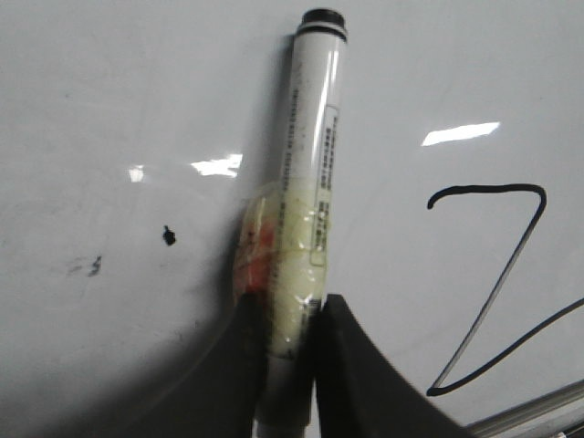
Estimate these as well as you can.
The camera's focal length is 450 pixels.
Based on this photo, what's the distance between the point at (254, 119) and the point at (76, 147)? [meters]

0.049 meters.

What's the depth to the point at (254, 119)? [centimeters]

13.5 centimeters.

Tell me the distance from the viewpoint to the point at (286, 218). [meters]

0.119 meters.

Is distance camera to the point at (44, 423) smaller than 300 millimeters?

Yes.

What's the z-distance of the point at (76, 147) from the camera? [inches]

4.7 inches.

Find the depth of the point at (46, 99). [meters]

0.114 meters.

